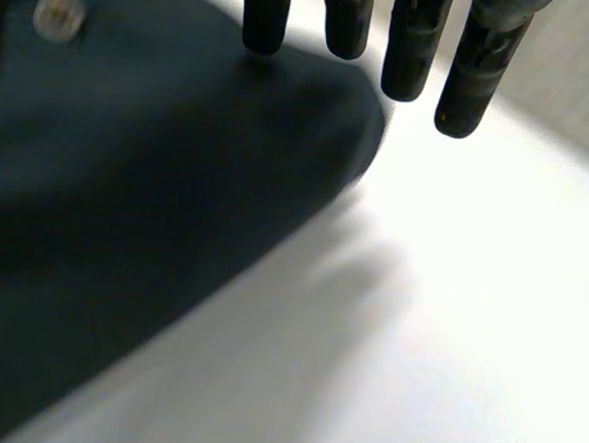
(1) Estimate the distance between the camera and the surface at (537,289). Say it as you would aloud.
Solution: twenty-eight centimetres
(2) What distance separates the surface at (570,311) from the camera? Say it as you would aloud.
Solution: twenty-eight centimetres
(3) nearer the camera? the surface at (440,200) or the surface at (426,412)
Solution: the surface at (426,412)
(4) Is the surface at (574,439) farther from the camera than the surface at (526,231)? True or false?
Solution: false
(5) What's the distance from my viewpoint to the surface at (399,182)? Say it as you would aloud.
Solution: thirty-one centimetres
(6) How long would a straight line from the surface at (570,311) to the surface at (399,182) be? Say it as you would aloud.
Solution: eleven centimetres
